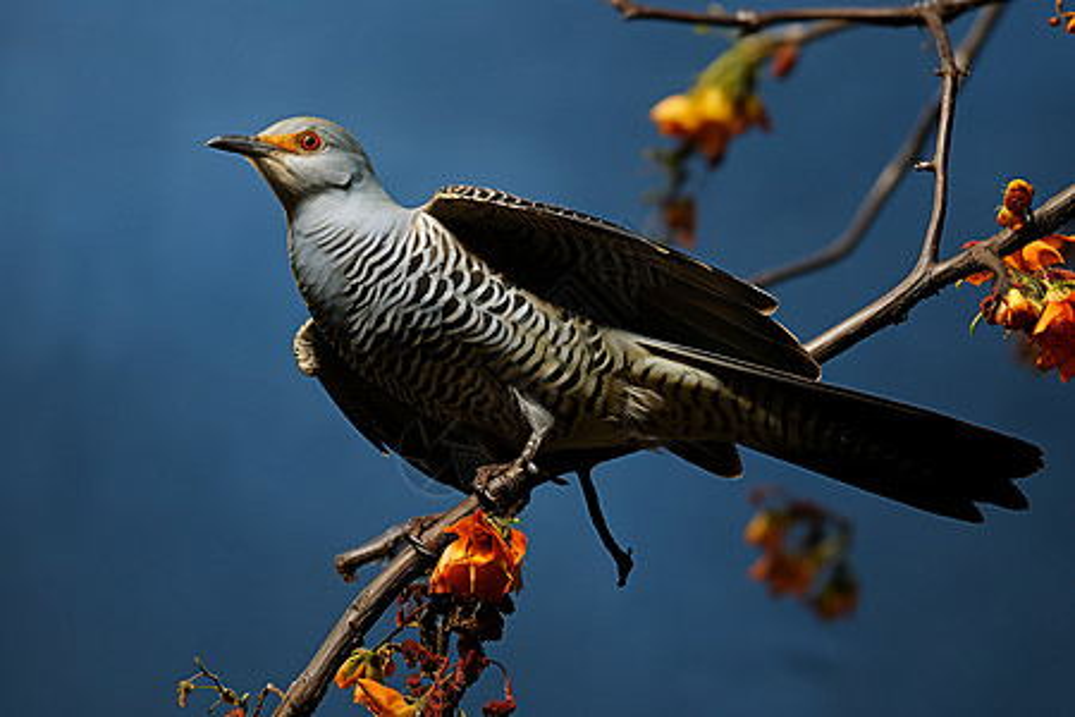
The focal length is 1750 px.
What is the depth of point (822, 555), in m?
0.68
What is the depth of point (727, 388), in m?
0.64
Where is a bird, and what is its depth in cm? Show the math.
Location: (574, 340)
Opposite edges: (209, 146), (1026, 498)
Span in the image = √((1026 − 209)² + (498 − 146)²) = 890 px
Real span ≈ 32.5 cm
Distance from the camera = focal length × real span / span in the image = 1750 × 32.5 / 890 = 63.9 cm
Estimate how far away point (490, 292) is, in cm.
63.8
